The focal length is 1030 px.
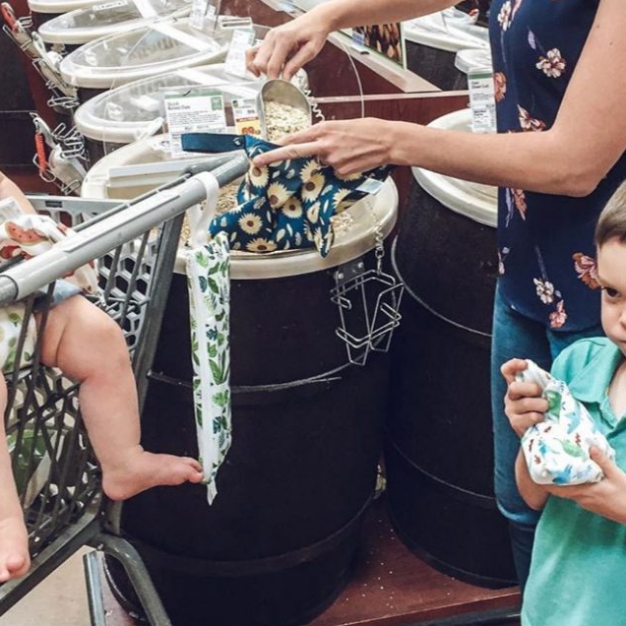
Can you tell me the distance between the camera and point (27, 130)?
516cm

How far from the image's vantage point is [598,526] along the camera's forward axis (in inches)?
50.2

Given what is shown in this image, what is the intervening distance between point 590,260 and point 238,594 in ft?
3.28

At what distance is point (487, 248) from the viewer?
1.90 m

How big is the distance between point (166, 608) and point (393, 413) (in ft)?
1.98

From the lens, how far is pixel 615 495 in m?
1.14

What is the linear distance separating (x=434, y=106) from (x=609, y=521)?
131 cm

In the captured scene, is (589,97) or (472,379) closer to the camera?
(589,97)

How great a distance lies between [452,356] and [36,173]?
12.1 feet

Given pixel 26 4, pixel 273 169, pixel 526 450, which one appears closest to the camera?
pixel 526 450

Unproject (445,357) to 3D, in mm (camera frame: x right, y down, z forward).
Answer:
(260, 88, 2022)

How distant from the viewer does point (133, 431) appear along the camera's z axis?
4.92 feet

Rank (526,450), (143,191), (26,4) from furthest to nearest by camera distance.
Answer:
(26,4)
(143,191)
(526,450)

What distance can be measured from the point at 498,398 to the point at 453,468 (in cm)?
48

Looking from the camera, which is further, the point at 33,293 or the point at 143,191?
the point at 143,191

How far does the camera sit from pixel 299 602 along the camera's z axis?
208cm

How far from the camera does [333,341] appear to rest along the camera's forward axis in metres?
1.81

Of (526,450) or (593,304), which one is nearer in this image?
(526,450)

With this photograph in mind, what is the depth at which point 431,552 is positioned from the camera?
7.40 feet

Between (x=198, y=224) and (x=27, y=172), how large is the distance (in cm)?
410

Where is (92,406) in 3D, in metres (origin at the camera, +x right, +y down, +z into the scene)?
(-0.31, 0.13, 1.47)

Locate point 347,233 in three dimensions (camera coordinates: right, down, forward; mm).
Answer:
(61, -138, 1787)

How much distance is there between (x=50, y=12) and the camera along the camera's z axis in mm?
4084
